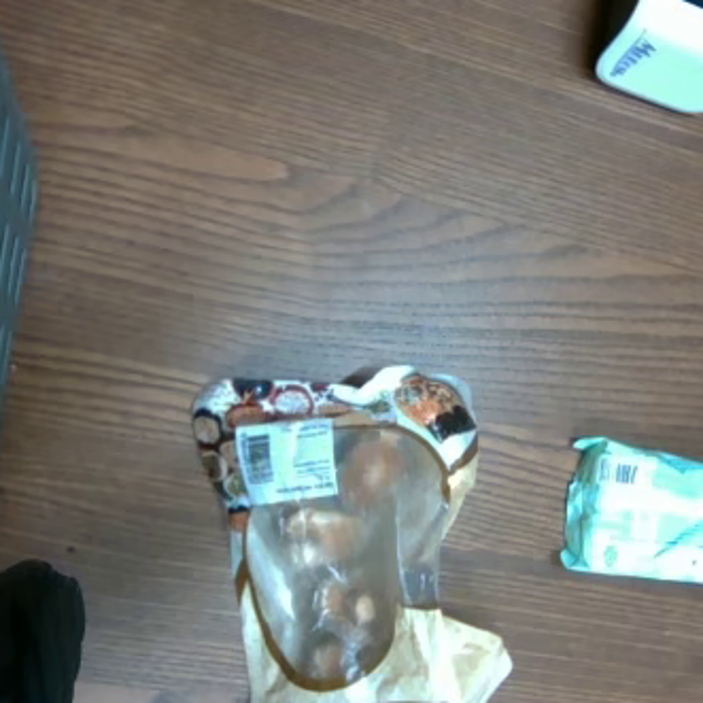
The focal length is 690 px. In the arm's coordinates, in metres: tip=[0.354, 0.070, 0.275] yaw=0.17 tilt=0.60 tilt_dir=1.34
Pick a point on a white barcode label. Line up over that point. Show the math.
White barcode label: pixel (285, 451)
Where the gripper would land: (263, 474)
Error right in the picture: about 0.010 m
Error up in the picture: about 0.011 m
Picture right, in the arm's axes = (cos(yaw), sin(yaw)) = (cos(0.17), sin(0.17)) = (0.986, 0.169)
Picture up, in the arm's axes = (-sin(yaw), cos(yaw)) = (-0.169, 0.986)
Move = error right * picture right + error up * picture up = 0.010 * (0.986, 0.169) + 0.011 * (-0.169, 0.986) = (0.008, 0.013) m
Target = tip + move = (0.354, 0.070) + (0.008, 0.013) = (0.362, 0.083) m
Length of the move = sqrt(0.008^2 + 0.013^2) = 0.015 m
Lined up before the move (within 0.02 m)? 0.015 < 0.02, so yes
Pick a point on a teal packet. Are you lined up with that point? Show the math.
Teal packet: pixel (663, 510)
Where the gripper would land: (263, 474)
Error right in the picture: about 0.225 m
Error up in the picture: about -0.022 m
Picture right, in the arm's axes = (cos(yaw), sin(yaw)) = (cos(0.17), sin(0.17)) = (0.986, 0.169)
Picture up, in the arm's axes = (-sin(yaw), cos(yaw)) = (-0.169, 0.986)
Move = error right * picture right + error up * picture up = 0.225 * (0.986, 0.169) + (-0.022) * (-0.169, 0.986) = (0.226, 0.016) m
Target = tip + move = (0.354, 0.070) + (0.226, 0.016) = (0.580, 0.086) m
Length of the move = sqrt(0.226^2 + 0.016^2) = 0.227 m
Lined up (within 0.02 m)? 0.227 >= 0.02, so no
